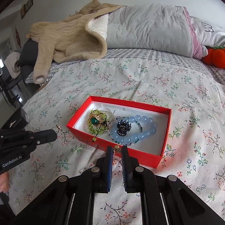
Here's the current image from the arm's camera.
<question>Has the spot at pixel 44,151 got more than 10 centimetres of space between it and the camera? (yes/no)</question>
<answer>yes</answer>
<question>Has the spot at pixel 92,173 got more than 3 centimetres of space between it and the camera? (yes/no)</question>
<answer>yes</answer>
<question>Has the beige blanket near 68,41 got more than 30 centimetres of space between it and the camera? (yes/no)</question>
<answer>yes</answer>
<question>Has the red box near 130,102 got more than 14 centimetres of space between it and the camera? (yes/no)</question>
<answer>yes</answer>
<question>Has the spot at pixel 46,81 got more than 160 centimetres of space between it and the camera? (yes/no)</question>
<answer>no</answer>
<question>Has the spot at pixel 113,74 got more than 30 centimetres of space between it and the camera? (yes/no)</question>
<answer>yes</answer>
